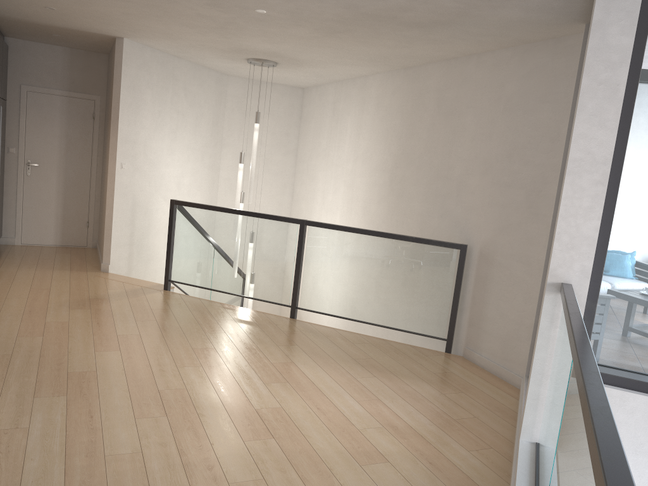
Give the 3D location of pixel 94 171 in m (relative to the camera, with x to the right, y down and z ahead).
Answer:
(-3.22, -1.00, 7.87)

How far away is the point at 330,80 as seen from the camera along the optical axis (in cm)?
768

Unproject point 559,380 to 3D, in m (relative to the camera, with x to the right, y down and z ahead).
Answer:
(0.99, 0.58, 2.36)

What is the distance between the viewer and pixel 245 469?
2844 millimetres

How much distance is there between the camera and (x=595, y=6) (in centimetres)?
276

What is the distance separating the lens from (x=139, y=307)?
5.42m

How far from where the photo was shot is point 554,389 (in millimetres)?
2534

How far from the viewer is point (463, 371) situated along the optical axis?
4655 millimetres

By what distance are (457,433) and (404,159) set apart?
10.9 ft

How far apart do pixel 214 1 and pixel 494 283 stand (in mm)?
3196

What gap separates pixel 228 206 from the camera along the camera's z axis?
8738mm

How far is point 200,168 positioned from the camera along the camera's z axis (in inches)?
318

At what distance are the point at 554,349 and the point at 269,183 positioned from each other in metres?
6.50

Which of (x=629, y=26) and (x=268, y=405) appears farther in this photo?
(x=268, y=405)

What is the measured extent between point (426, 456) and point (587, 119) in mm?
2009

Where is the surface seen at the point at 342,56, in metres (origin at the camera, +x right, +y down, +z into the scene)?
(0.20, -1.97, 5.92)

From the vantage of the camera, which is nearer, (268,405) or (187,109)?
(268,405)

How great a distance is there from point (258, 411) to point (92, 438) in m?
0.97

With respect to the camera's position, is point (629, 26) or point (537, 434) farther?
point (537, 434)

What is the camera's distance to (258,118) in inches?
266

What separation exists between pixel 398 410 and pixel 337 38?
3286 millimetres

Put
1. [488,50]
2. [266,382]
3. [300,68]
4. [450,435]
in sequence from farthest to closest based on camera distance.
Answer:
[300,68] > [488,50] > [266,382] > [450,435]

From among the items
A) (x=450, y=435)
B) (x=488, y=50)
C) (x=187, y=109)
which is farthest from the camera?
(x=187, y=109)
